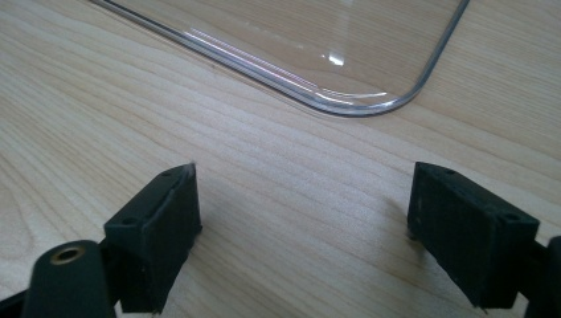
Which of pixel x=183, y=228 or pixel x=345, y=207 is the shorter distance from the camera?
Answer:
pixel x=183, y=228
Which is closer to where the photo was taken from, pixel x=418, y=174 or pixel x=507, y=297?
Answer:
pixel x=507, y=297
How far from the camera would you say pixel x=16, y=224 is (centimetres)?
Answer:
10.2 centimeters
